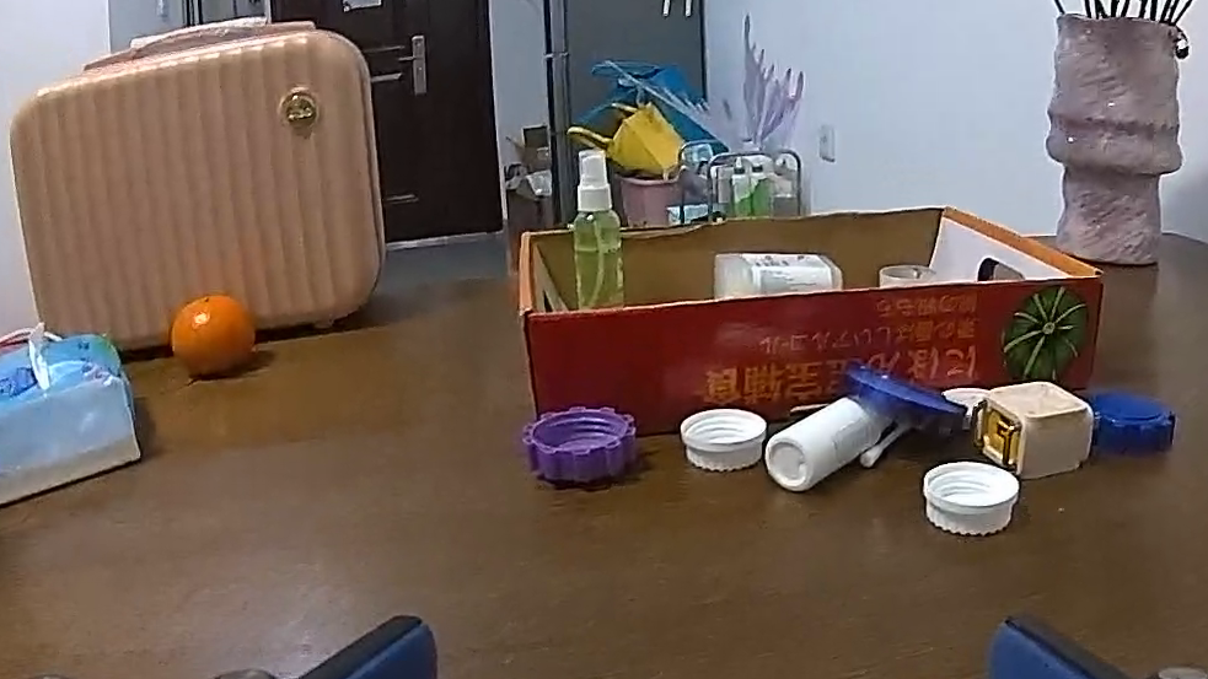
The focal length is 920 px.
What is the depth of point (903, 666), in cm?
29.4
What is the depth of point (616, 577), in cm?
35.2
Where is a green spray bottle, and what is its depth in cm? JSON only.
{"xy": [596, 251], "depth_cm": 61.7}
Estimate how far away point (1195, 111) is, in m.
0.94
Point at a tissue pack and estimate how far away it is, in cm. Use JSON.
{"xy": [55, 416], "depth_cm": 41.8}
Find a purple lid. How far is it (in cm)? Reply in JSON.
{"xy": [581, 447], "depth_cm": 42.0}
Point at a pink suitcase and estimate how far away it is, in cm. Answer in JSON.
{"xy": [200, 183], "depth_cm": 60.8}
